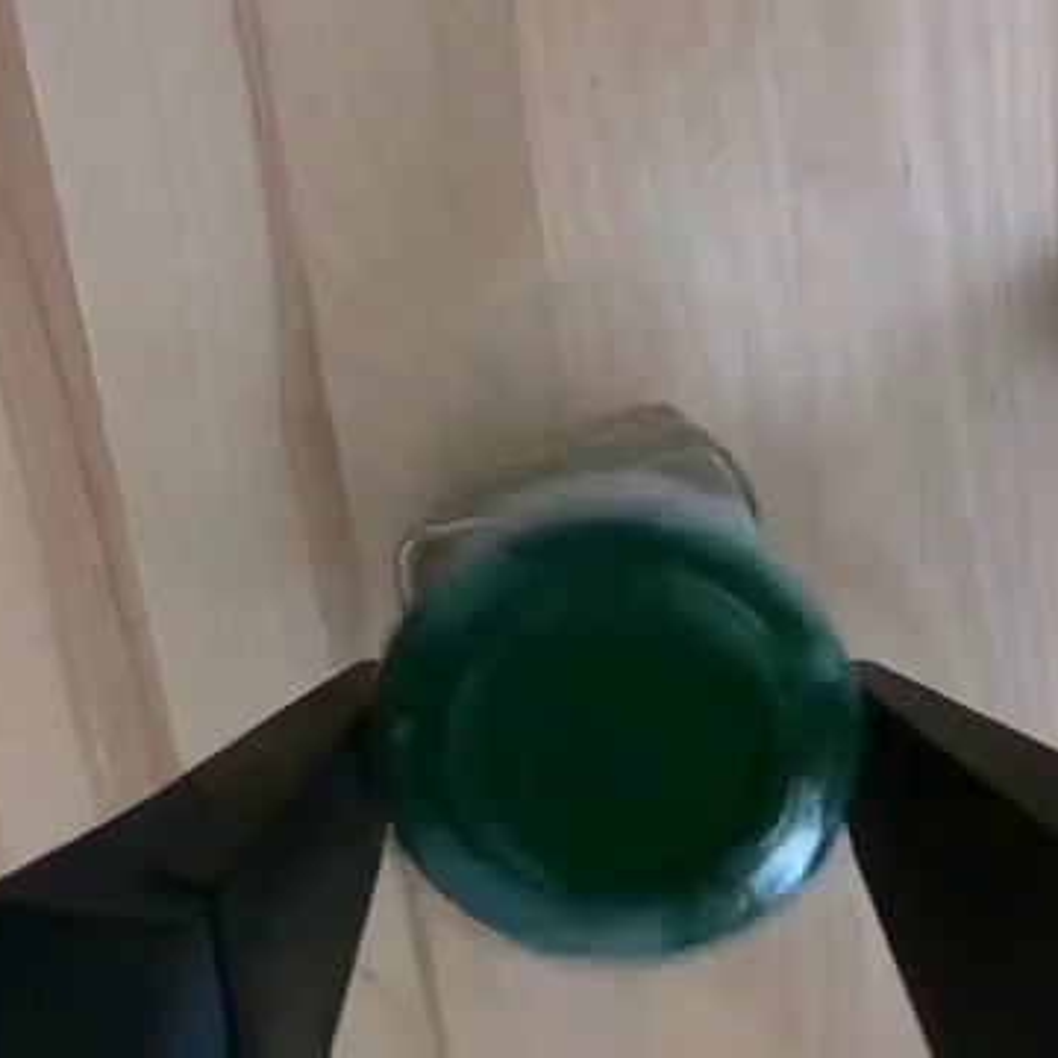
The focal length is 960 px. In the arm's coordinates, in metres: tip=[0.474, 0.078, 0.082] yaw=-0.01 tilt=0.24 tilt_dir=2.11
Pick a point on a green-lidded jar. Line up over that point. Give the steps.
Green-lidded jar: pixel (612, 730)
Where the gripper would land: (615, 694)
Offset right in the image: about 0.001 m
Offset up in the image: about 0.003 m
Image right, in the arm's axes = (cos(yaw), sin(yaw)) = (cos(-0.01), sin(-0.01)) = (1.000, -0.010)
Image up, in the arm's axes = (-sin(yaw), cos(yaw)) = (0.010, 1.000)
Move = offset right * image right + offset up * image up = 0.001 * (1.000, -0.010) + 0.003 * (0.010, 1.000) = (0.001, 0.003) m
Target = tip + move = (0.474, 0.078) + (0.001, 0.003) = (0.475, 0.081) m
Distance to move = sqrt(0.001^2 + 0.003^2) = 0.003 m
Lined up before moving (within 0.02 m)? 0.003 < 0.02, so yes
